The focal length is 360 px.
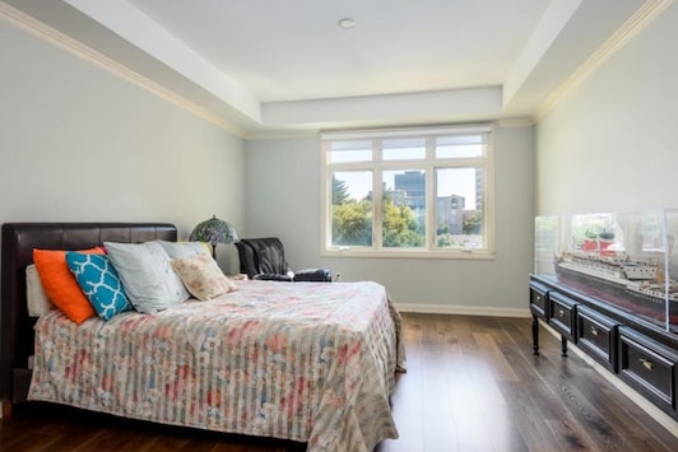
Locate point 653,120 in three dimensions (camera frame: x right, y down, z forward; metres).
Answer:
(1.94, -0.65, 2.17)

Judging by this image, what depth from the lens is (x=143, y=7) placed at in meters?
2.61

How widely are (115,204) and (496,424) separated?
126 inches

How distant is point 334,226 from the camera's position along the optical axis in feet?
16.9

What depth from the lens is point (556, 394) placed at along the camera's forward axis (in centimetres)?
247

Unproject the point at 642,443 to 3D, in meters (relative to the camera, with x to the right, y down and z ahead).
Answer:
(1.62, 1.16, 1.92)

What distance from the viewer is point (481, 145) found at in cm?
464

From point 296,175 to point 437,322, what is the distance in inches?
107

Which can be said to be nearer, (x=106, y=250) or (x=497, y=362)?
(x=106, y=250)

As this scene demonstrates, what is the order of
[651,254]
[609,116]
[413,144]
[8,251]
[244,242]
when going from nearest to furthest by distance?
[651,254] < [8,251] < [609,116] < [244,242] < [413,144]

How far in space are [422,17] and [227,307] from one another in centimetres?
254

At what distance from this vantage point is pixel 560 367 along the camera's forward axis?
9.63ft

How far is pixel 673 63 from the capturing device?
6.47 ft

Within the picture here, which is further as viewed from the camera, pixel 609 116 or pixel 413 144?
pixel 413 144

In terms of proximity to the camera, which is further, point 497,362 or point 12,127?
point 497,362

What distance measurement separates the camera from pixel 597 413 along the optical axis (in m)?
2.23

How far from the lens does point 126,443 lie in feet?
6.38

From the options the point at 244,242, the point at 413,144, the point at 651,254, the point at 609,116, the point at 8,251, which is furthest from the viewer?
the point at 413,144

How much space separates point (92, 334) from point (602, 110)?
3.83 m

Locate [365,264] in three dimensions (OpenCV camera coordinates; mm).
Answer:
(364, 523, 4960)

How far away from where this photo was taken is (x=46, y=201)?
8.10 ft

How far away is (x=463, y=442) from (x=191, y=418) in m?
1.45

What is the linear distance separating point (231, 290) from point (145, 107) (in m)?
1.91
